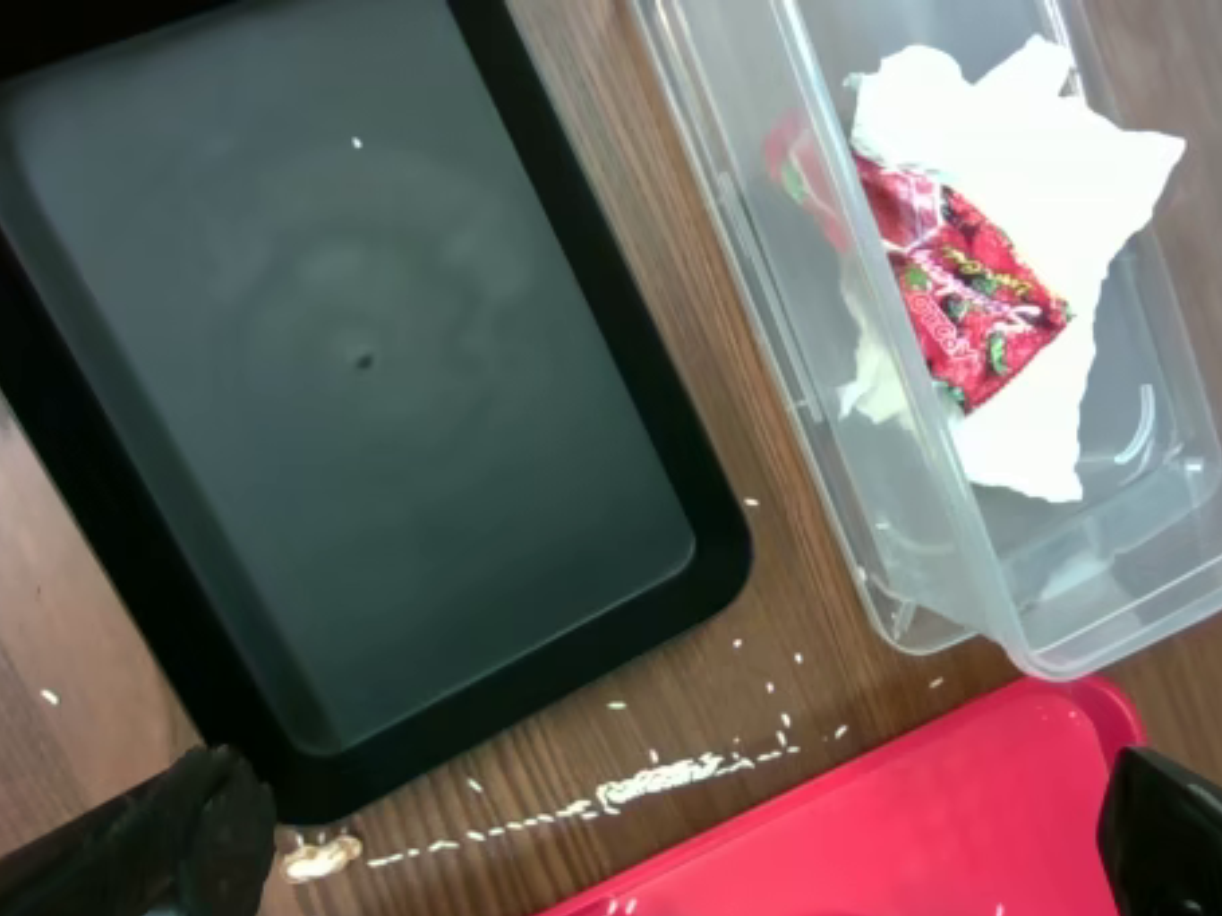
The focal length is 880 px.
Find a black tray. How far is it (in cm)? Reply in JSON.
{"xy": [401, 500], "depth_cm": 31.6}
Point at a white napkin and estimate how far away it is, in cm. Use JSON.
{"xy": [1064, 175], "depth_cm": 33.8}
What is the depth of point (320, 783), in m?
0.310
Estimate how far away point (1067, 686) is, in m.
0.387
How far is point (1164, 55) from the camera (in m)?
0.348
